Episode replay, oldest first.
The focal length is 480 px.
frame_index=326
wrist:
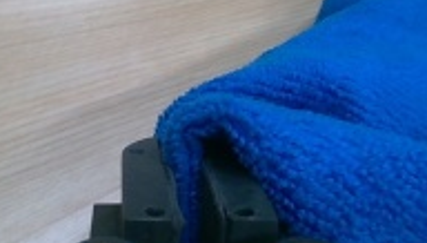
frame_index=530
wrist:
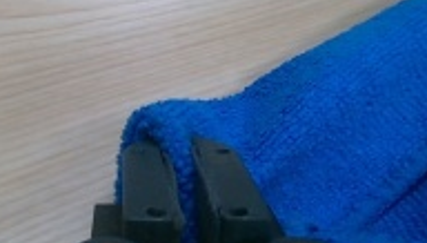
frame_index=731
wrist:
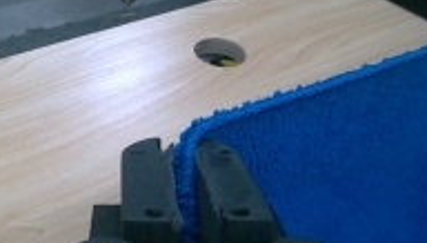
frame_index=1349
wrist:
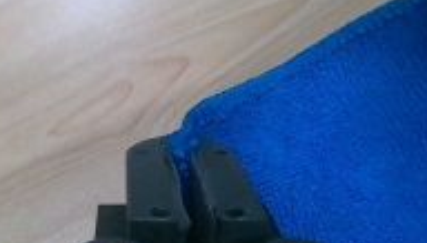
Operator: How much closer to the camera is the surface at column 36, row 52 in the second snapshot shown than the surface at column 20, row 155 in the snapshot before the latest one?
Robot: 0.185 m
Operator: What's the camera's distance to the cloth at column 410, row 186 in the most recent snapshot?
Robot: 0.142 m
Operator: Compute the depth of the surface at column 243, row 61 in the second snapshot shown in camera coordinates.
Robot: 0.159 m
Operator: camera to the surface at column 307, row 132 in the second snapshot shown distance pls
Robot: 0.103 m
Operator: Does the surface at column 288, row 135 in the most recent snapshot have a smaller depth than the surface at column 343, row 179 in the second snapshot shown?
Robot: No
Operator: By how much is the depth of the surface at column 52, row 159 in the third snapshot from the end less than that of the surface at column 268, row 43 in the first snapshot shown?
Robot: 0.076 m
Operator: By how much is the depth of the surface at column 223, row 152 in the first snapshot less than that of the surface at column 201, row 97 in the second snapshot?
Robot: 0.047 m
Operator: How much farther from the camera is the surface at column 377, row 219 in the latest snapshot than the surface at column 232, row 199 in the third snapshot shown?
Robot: 0.051 m
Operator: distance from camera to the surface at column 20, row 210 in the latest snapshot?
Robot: 0.139 m
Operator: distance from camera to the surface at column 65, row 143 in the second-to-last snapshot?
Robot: 0.343 m
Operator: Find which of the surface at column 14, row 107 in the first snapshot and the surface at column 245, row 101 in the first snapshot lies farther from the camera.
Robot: The surface at column 14, row 107 in the first snapshot
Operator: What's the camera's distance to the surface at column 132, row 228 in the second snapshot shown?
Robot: 0.074 m
